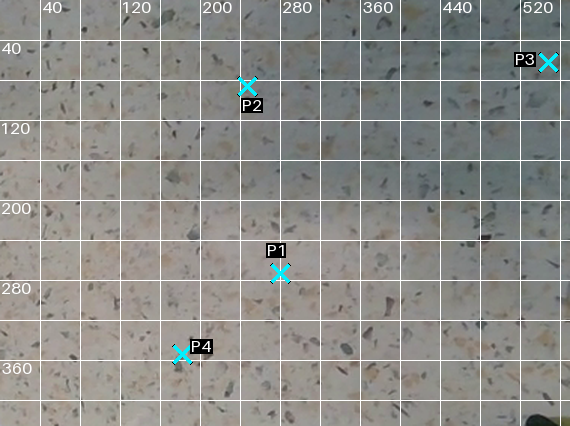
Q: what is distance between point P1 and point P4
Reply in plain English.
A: A string stretched from point P1 to point P4 would measure 1.5 inches.
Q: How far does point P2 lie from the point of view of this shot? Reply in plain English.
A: Measured from the camera, point P2 is 6.2 inches away.
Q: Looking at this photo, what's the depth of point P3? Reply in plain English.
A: Point P3 lies at roughly 5.4 inches from the camera.
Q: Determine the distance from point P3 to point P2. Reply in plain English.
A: The distance from point P3 to point P2 is 2.9 inches.
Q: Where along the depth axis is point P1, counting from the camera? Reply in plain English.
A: The camera depth at point P1 is 6.1 inches.
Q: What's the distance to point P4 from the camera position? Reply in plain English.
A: The distance between the camera and point P4 comes out to 6.4 inches.
